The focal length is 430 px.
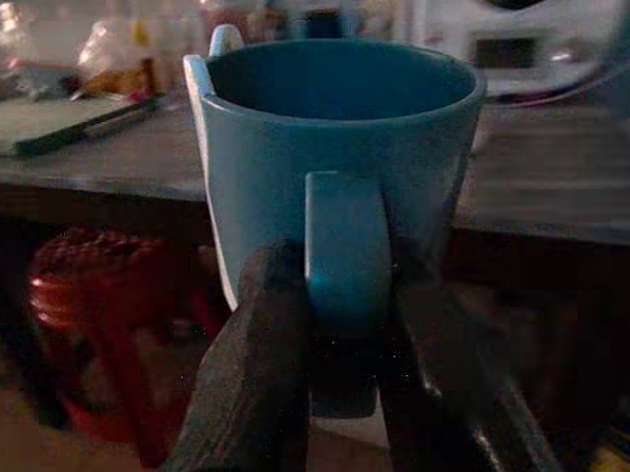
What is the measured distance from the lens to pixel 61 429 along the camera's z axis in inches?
39.22

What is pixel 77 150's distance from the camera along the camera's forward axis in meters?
0.594

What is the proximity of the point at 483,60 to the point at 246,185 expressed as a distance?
2.174 ft

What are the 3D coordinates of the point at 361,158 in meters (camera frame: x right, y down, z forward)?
(0.009, -0.016, 0.086)

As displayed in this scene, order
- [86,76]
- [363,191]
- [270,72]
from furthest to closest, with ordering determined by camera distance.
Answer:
[86,76] > [270,72] > [363,191]

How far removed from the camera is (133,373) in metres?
0.824

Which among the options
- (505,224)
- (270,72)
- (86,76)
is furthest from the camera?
(86,76)

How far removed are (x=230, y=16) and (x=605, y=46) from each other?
61.8 centimetres

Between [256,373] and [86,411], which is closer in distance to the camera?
[256,373]

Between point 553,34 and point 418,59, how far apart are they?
0.603m

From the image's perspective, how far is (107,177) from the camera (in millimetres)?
497

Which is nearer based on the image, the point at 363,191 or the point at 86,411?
the point at 363,191

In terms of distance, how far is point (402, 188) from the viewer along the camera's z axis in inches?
3.67

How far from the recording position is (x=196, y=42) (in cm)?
88.7

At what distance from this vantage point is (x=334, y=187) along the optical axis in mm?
83

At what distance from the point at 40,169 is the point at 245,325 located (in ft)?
1.935

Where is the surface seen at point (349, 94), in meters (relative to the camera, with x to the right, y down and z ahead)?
(0.013, -0.052, 0.157)

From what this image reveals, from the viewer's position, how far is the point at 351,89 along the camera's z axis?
0.156 meters

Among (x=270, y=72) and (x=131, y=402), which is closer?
(x=270, y=72)

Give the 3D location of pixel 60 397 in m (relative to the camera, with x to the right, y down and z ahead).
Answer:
(-0.564, 0.358, 0.933)

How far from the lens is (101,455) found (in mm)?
934

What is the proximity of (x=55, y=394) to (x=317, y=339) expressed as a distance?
1136 mm

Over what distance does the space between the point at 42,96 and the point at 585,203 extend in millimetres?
927
